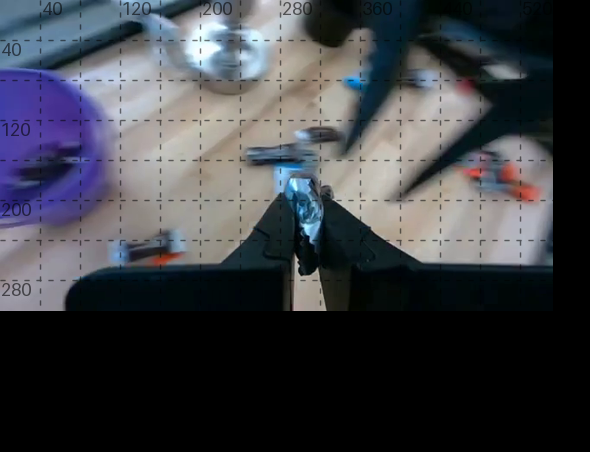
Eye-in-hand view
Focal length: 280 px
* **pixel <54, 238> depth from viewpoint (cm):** 31.4
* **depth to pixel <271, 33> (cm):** 52.9
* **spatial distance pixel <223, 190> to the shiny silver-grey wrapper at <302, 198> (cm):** 30.6
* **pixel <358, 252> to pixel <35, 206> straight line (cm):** 27.3
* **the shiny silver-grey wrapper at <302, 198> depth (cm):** 9.2
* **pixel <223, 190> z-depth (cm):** 38.4
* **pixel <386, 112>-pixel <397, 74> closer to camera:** pixel <397, 74>
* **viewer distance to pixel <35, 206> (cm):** 22.7
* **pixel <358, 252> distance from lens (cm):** 6.3
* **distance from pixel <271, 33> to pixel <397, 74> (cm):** 44.8
